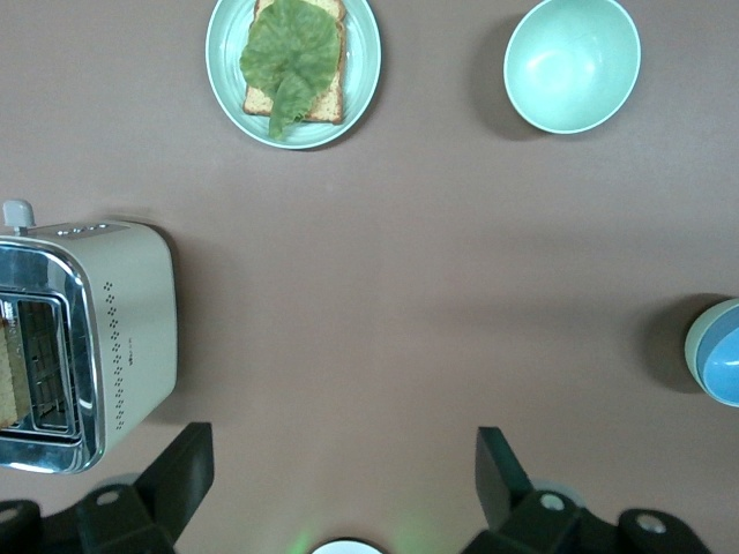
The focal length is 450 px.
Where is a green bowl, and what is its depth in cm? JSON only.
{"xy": [695, 346], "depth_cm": 51.9}
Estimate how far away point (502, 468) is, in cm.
12.2
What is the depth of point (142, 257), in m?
0.52
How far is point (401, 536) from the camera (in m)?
0.67
